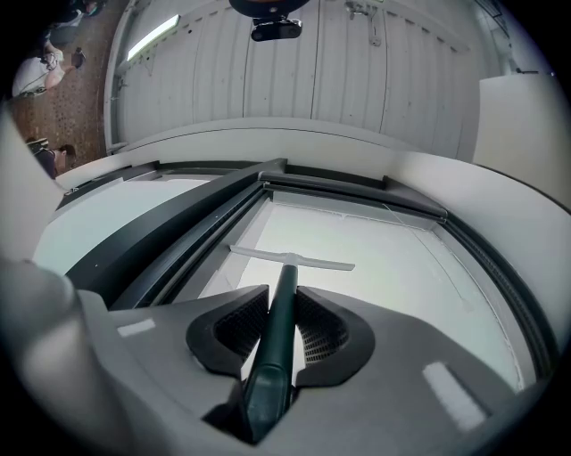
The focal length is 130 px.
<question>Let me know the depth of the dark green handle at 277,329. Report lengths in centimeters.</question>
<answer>approximately 8.2 centimeters</answer>
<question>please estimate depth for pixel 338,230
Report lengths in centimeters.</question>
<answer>approximately 37.9 centimeters</answer>
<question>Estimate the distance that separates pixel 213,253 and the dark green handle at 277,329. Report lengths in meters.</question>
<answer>approximately 0.163 meters</answer>
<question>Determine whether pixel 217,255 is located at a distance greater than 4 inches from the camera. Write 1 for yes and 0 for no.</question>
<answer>1</answer>
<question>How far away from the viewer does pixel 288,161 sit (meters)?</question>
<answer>approximately 1.067 meters</answer>
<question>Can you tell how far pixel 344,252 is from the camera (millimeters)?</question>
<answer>approximately 299 millimeters</answer>
